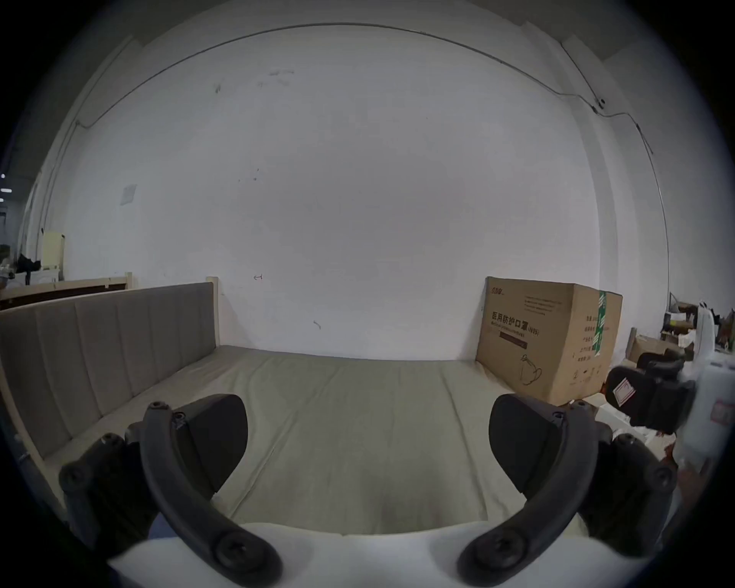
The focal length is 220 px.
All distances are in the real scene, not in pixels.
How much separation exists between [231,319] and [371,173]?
1102mm

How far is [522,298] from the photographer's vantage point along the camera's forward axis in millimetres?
832

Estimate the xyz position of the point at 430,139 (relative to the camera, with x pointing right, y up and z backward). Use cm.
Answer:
(36.6, 90.9, -103.3)

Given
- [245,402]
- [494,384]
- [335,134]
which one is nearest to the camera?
[245,402]

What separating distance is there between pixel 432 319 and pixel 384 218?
0.588 metres

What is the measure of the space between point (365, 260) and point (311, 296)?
32.8cm

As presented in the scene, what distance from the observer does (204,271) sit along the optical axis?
3.309ft

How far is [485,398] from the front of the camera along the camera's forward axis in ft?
2.358

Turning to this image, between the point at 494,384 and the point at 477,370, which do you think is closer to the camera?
the point at 494,384

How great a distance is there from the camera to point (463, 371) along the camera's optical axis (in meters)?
0.986

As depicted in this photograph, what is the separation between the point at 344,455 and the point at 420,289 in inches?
34.09

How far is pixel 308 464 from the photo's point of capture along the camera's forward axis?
39.1cm

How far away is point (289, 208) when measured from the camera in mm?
1021

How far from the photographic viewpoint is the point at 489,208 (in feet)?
3.606

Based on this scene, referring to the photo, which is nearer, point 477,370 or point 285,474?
point 285,474

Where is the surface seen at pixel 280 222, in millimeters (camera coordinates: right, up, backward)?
(-452, 373, -1025)

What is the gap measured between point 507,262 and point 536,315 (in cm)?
52.3

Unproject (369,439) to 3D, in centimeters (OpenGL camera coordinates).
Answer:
(0.6, -39.2, -50.9)

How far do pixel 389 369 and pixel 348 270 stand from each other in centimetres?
52.6

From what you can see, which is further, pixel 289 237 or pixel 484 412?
pixel 289 237

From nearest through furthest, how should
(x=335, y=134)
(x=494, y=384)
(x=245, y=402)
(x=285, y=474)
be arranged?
(x=285, y=474)
(x=245, y=402)
(x=494, y=384)
(x=335, y=134)

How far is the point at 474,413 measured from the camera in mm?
626

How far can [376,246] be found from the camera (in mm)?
1077
